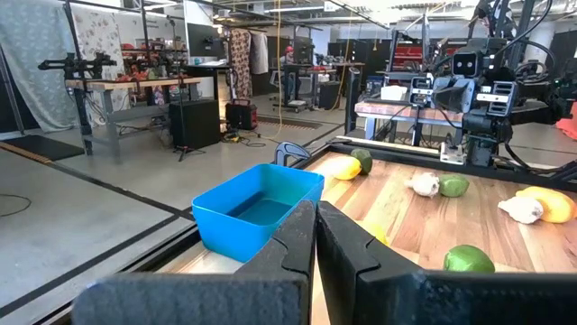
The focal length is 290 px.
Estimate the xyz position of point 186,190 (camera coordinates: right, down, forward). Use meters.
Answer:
(-0.924, 0.230, 2.585)

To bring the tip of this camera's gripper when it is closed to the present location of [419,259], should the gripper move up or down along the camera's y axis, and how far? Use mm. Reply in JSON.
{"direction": "down", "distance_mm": 104}

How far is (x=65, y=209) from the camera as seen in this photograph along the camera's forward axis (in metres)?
2.195

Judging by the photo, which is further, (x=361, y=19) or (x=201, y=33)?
(x=361, y=19)

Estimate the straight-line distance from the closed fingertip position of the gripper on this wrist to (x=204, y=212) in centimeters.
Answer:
27.8

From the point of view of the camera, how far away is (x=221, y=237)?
14.26 inches

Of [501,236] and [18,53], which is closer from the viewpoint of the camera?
[501,236]

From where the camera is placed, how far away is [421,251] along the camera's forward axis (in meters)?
0.397

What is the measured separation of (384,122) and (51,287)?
227.0 centimetres

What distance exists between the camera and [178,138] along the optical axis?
372.0 cm

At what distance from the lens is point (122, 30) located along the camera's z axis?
4110mm

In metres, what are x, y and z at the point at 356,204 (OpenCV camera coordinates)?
(0.119, 0.071, 0.524)

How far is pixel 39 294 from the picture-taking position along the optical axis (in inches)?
55.60

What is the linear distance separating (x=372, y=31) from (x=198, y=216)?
5.413 m

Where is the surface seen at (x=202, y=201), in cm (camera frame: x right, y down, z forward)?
(-12.0, 5.0, 39.7)

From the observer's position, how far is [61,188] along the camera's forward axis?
2.556 meters

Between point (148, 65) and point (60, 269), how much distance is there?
284.8 cm

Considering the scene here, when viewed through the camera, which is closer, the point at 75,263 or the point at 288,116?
the point at 75,263

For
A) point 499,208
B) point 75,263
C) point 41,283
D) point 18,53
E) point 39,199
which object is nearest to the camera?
point 499,208

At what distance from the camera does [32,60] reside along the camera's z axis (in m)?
3.711

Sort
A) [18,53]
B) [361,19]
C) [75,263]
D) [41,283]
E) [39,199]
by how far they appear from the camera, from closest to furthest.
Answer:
[41,283], [75,263], [39,199], [18,53], [361,19]

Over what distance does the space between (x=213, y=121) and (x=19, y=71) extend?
247.8cm

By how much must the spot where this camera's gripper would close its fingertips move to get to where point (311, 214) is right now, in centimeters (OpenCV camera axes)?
(-0.4, -0.4, -1.9)

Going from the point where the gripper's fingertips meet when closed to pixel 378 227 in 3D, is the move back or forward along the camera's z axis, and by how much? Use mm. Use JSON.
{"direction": "forward", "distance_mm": 293}

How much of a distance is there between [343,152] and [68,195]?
2.592m

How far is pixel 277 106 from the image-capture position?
19.265 ft

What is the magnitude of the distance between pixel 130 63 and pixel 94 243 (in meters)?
2.570
